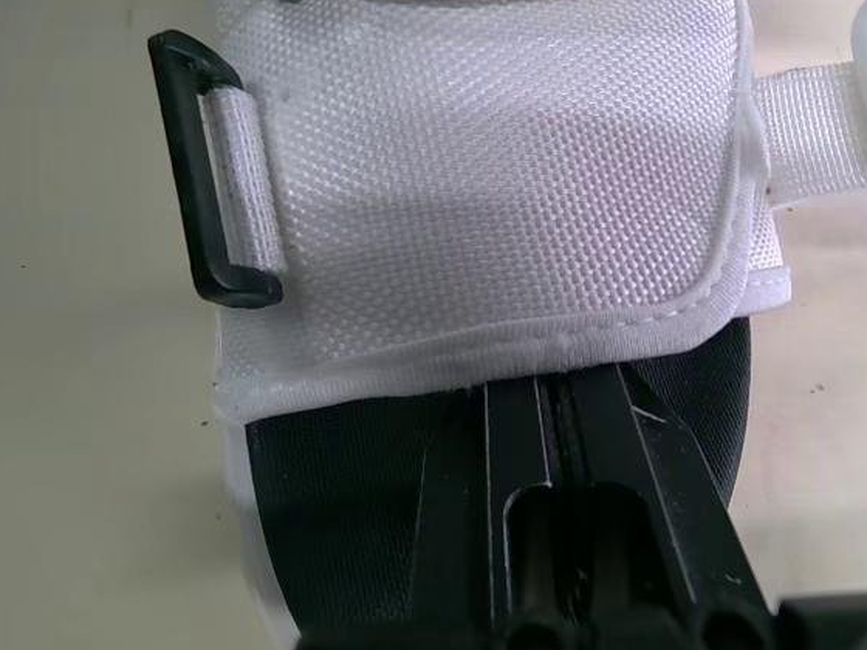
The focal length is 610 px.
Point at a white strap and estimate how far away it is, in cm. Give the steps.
Location: (245, 192)
Edge pixels: (226, 89), (259, 268)
Apparent size = √((259 - 226)² + (268 - 89)²) = 182 px
Actual size ≈ 2.6 cm
Depth = focal length × actual size / apparent size = 610 × 2.6 / 182 = 8.7 cm
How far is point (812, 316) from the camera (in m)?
0.148
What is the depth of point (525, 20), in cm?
8.9
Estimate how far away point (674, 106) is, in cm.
9.0
